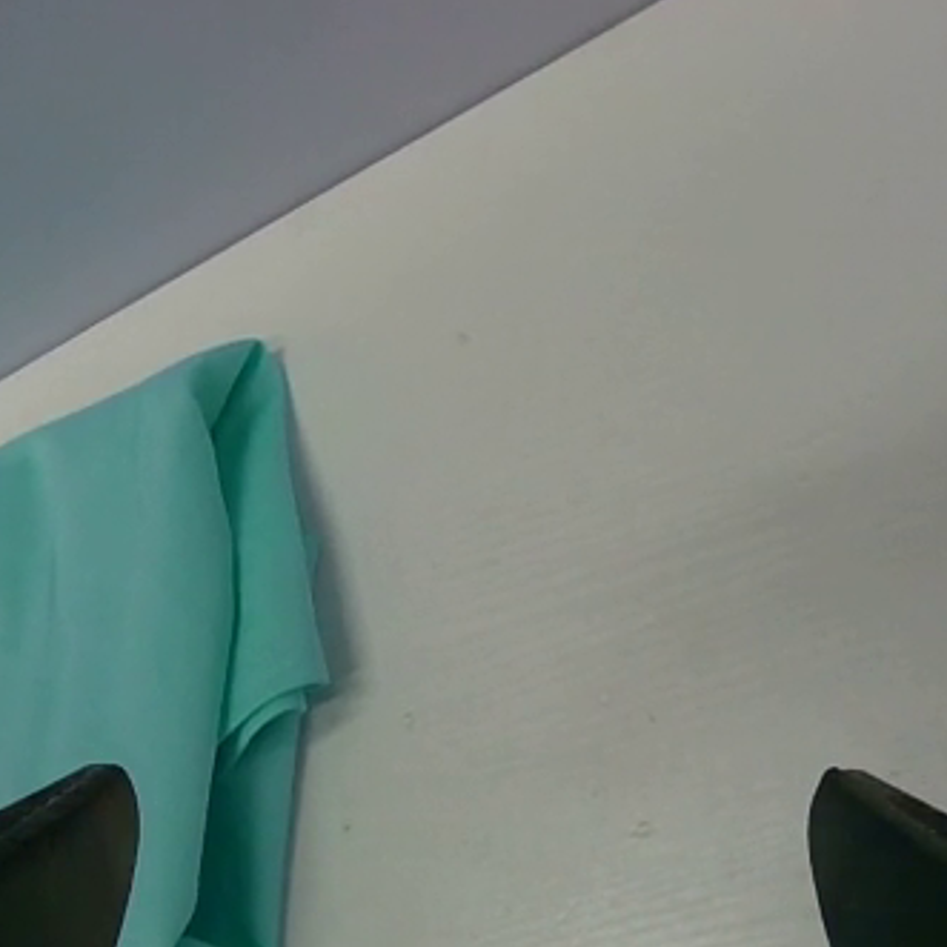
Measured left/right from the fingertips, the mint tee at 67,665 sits 14.5 centimetres to the left.
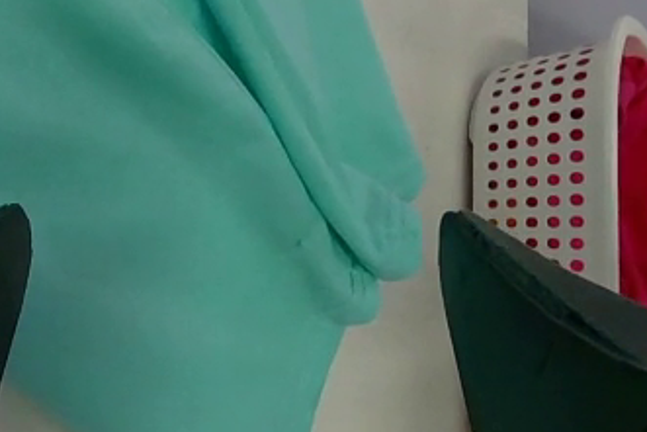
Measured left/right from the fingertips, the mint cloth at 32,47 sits 5.8 centimetres to the left.
